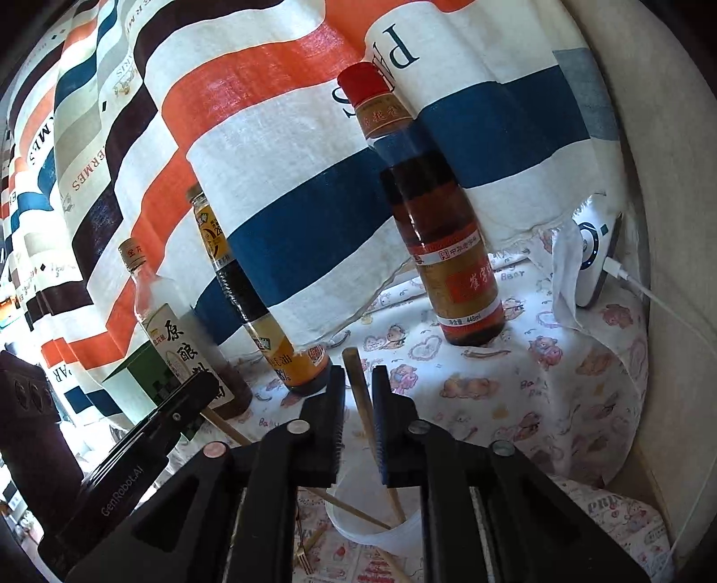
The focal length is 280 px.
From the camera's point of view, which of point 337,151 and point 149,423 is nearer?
point 149,423

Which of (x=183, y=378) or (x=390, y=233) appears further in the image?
(x=183, y=378)

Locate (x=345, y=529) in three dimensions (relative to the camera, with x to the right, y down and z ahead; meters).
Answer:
(-0.010, 0.175, 0.159)

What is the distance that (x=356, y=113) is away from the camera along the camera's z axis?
0.185 metres

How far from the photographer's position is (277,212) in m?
0.181

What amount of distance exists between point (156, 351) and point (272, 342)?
19.6 centimetres

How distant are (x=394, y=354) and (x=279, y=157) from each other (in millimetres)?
209

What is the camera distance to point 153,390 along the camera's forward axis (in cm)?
27.0

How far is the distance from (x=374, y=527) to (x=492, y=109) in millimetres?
306

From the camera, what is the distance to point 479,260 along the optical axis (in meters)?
0.201

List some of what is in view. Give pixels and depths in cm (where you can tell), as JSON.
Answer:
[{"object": "small fork", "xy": [303, 553]}, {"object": "tilted chopstick", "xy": [361, 395], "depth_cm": 11.6}]

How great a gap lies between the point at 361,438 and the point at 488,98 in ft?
0.984

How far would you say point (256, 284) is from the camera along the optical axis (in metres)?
0.206

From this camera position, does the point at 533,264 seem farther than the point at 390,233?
Yes

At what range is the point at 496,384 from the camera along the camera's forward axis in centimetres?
19.4

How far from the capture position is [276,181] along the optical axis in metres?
0.176

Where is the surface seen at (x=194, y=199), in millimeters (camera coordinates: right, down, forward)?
(-159, -100, 219)

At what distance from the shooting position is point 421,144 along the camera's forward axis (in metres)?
0.178
